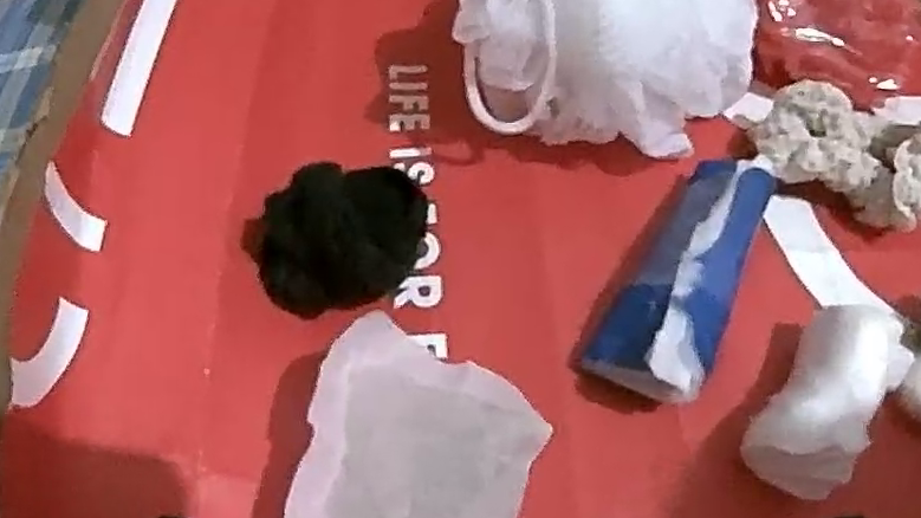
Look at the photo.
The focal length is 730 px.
Query: Width across the black scrunchie, please.
Result: approximately 4.0 cm
Query: Say the depth of the black scrunchie.
Result: approximately 16.4 cm
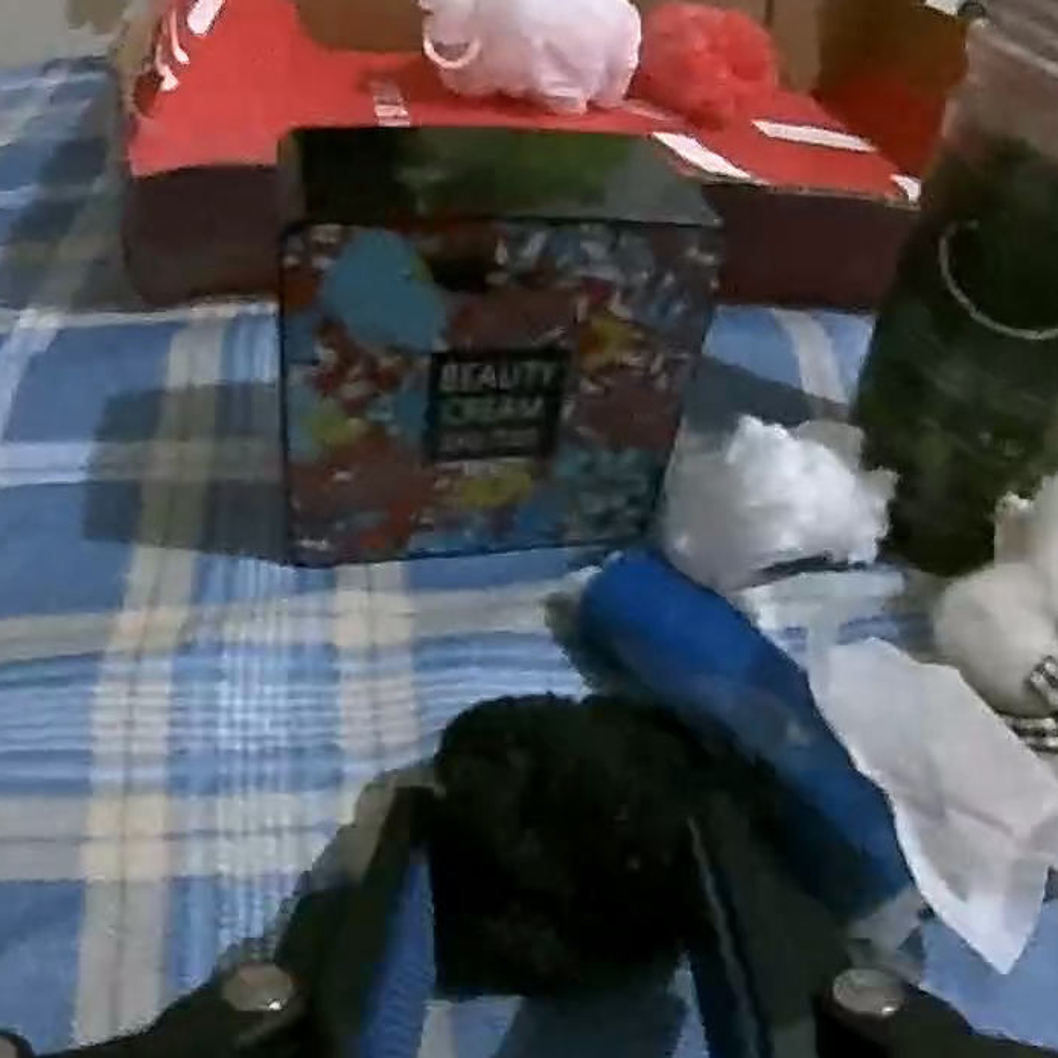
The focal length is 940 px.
Query: Width across the white tissue seen at (x=771, y=497), please.
Result: approximately 2.4 cm
Query: Say the depth of the cardboard box seen at (x=492, y=305).
Result: approximately 13.3 cm
